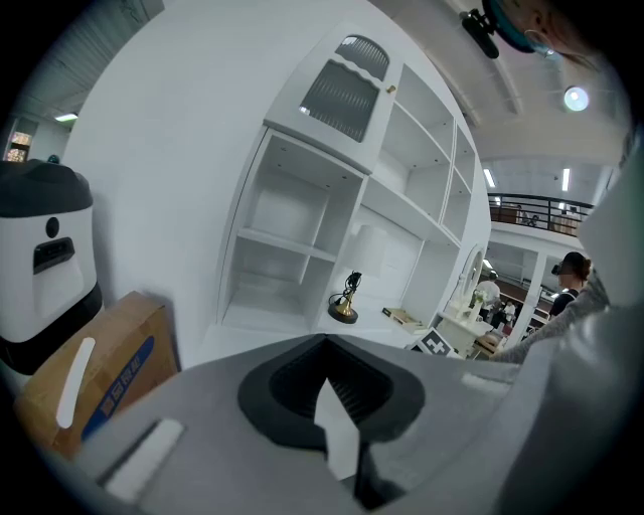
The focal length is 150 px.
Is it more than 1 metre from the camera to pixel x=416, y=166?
no
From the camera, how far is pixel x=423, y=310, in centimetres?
78.0
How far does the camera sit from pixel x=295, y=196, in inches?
21.8
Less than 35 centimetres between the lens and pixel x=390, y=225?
no
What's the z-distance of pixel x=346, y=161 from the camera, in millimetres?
345
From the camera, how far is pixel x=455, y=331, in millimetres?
1057
